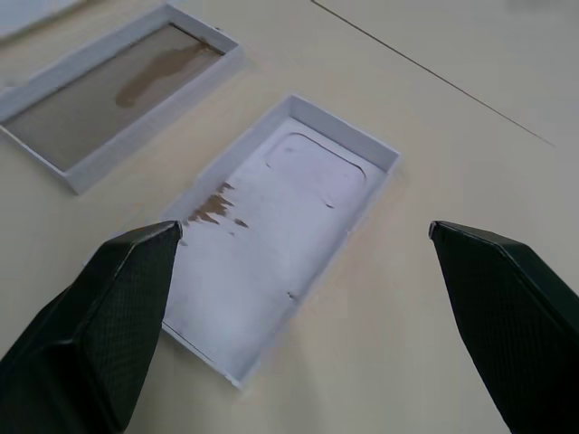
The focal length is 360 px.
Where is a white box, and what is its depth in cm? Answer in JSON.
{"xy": [268, 214], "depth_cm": 23.9}
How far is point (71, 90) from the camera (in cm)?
26.4
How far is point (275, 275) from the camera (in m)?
0.218
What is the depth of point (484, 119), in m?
0.312
